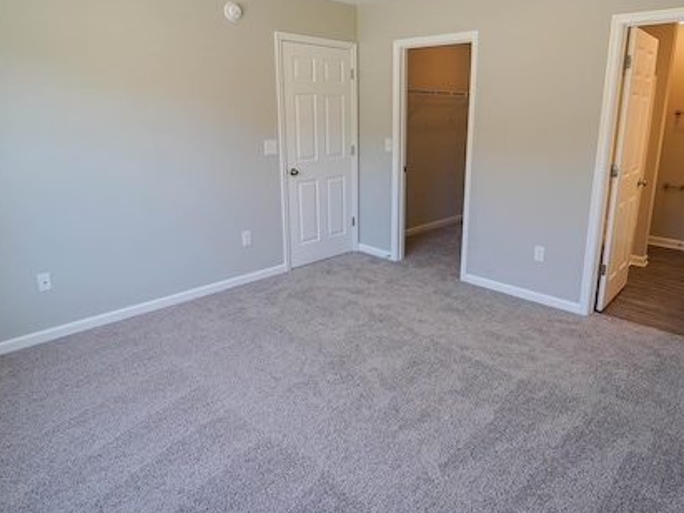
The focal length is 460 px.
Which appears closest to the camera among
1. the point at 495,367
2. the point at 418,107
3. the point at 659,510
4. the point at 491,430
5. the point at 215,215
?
the point at 659,510

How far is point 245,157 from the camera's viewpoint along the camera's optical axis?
3.75 metres

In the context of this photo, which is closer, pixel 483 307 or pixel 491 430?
pixel 491 430

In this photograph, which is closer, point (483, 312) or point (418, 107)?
point (483, 312)

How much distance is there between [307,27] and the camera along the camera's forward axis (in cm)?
382

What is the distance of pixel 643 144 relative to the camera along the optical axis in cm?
344

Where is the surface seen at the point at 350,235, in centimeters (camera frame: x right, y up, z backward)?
(10, 23, -477)

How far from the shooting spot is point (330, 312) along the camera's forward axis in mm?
3431

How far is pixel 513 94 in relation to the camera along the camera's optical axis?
3.23 metres

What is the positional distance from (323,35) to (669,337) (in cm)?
359

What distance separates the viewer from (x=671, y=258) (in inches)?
175

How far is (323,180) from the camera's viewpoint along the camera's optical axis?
436cm

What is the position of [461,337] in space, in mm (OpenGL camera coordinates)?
(802, -528, -2999)

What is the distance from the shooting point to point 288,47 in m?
3.76

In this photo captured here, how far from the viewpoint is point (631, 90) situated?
114 inches

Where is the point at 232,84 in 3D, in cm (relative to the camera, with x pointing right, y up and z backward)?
(-83, 133, -353)

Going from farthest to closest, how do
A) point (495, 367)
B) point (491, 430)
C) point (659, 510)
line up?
point (495, 367) → point (491, 430) → point (659, 510)

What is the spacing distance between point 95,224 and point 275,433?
192 cm

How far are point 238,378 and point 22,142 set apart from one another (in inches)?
73.3

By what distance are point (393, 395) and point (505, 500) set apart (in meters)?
0.78

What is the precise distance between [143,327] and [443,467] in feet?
7.42

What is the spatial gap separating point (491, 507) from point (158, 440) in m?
1.46
